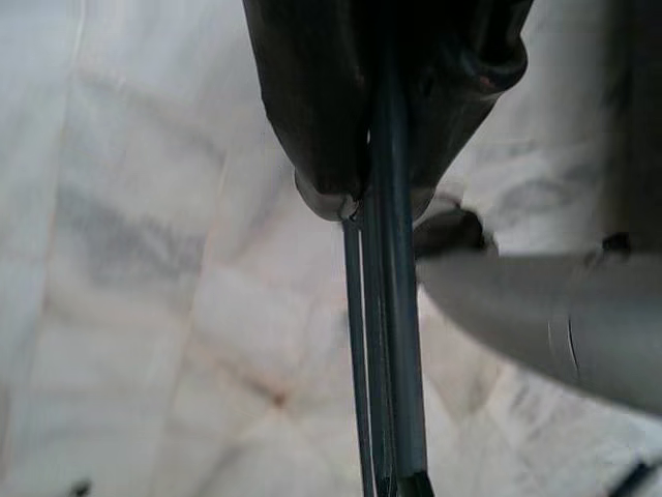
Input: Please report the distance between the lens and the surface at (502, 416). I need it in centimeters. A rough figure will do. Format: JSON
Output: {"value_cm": 106}
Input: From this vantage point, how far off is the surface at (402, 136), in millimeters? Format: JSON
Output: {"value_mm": 62}
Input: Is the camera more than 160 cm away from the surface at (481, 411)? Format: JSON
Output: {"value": false}
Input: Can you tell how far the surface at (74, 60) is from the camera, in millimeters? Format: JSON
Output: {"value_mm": 595}
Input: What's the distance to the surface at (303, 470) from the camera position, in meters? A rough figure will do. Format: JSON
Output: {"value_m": 0.97}
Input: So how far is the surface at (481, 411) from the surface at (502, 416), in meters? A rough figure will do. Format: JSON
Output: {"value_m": 0.07}
